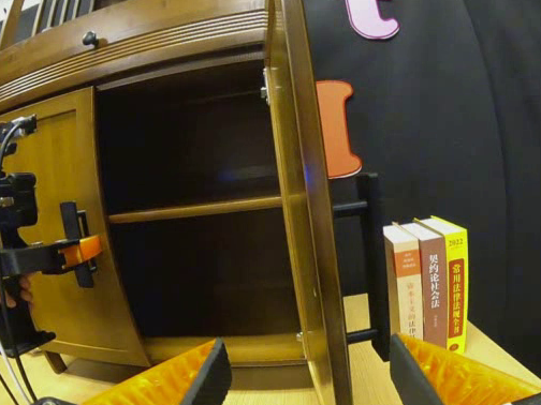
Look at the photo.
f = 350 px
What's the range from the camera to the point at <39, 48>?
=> 45.6 cm or so.
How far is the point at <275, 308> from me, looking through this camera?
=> It's about 68.4 cm away.
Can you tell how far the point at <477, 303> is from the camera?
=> Depth: 89.2 cm.
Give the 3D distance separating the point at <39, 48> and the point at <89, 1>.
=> It's about 57.7 cm.
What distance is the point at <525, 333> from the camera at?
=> I'd say 81.3 cm.
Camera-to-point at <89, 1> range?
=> Estimated at 81.4 cm.
